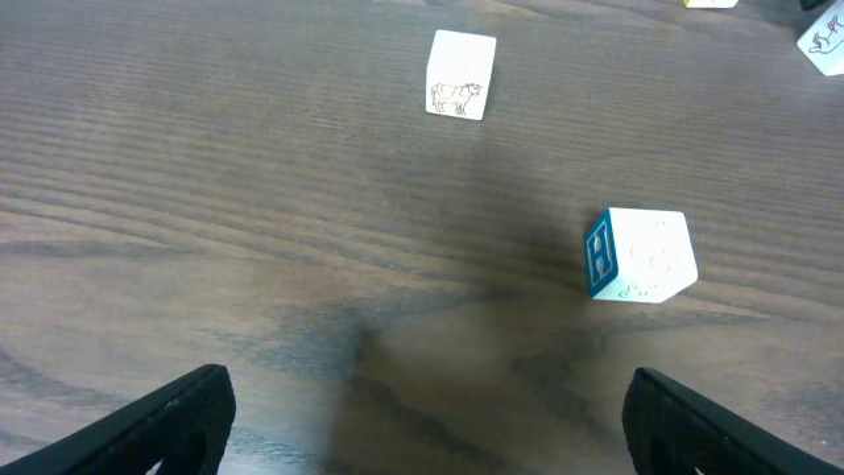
### How far should the end effector advance along its axis to be level with the cube at [637, 243] (inches)?
3 in.

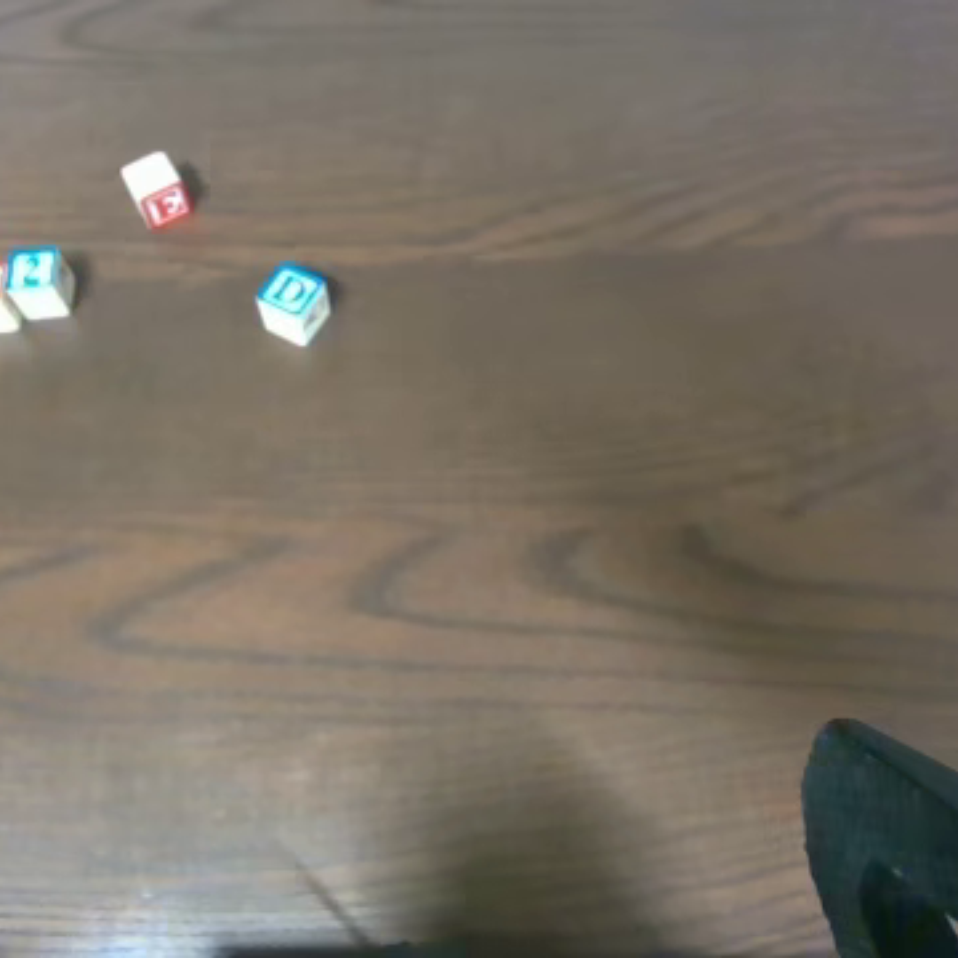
### How far should the end effector advance along its axis to be level with the pale cube at [294, 302] (inches)?
16 in.

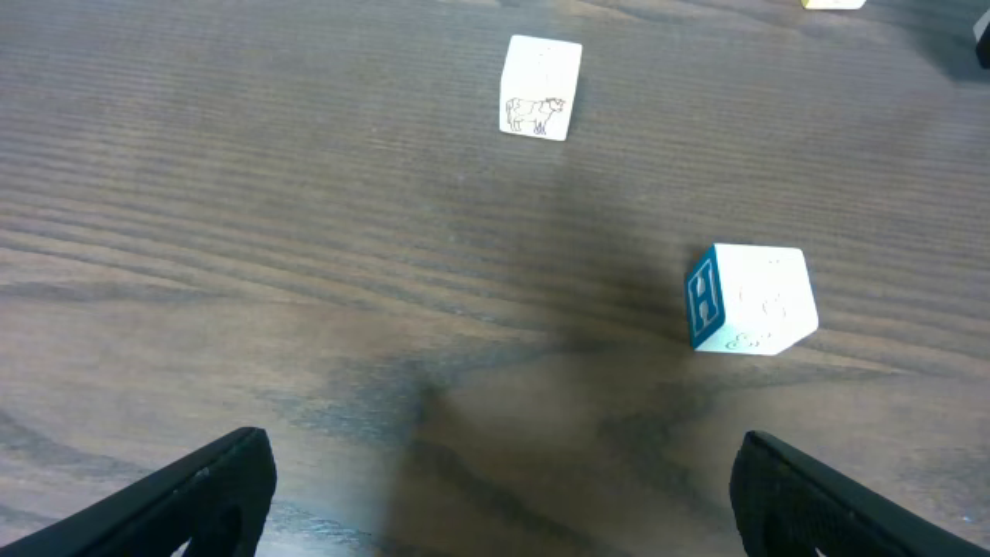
### How far should the end effector advance along its axis to be level with the cow drawing at [523, 110] (inches)?
6 in.

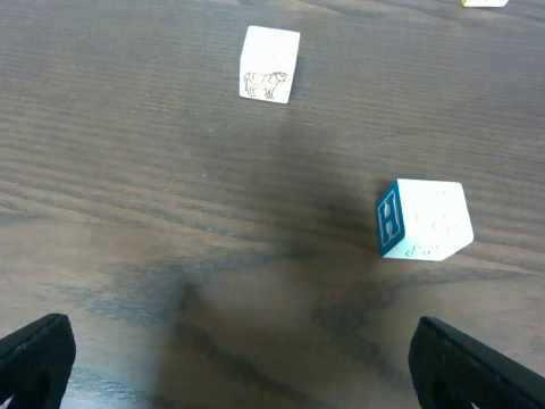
### How far should the end effector advance along its axis to be level with the cow drawing at [257, 81] (inches)?
6 in.

